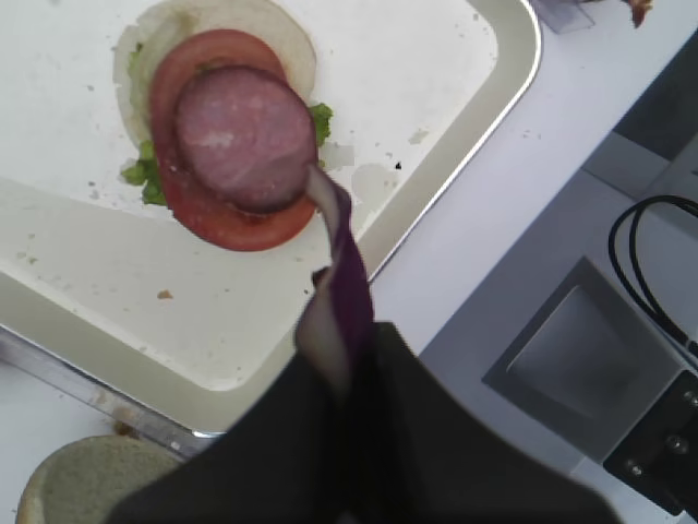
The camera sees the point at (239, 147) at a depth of 0.210 metres.
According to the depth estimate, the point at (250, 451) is 0.069 metres from the camera.
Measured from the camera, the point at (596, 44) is 0.268 metres away.
